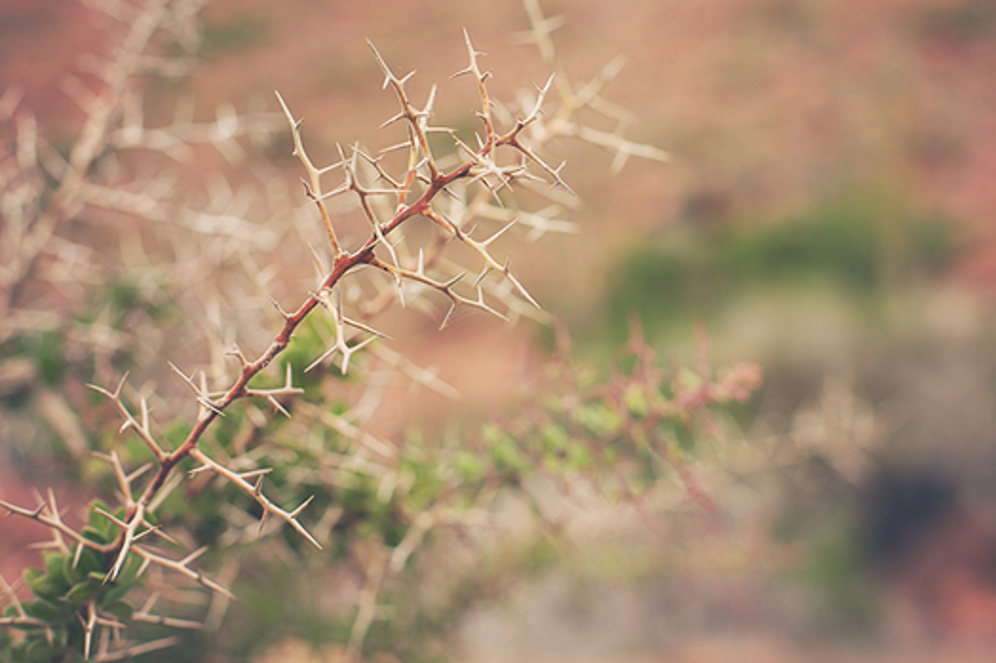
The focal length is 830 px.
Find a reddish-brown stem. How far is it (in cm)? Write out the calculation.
Position in the image: (291, 327)
Opposite edges: (113, 548), (489, 145)
Span in the image = √((489 − 113)² + (548 − 145)²) = 551 px
True span ≈ 14.0 cm
Distance from the camera = focal length × true span / span in the image = 830 × 14.0 / 551 = 21.1 cm
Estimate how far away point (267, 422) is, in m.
0.308
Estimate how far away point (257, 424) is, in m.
0.308
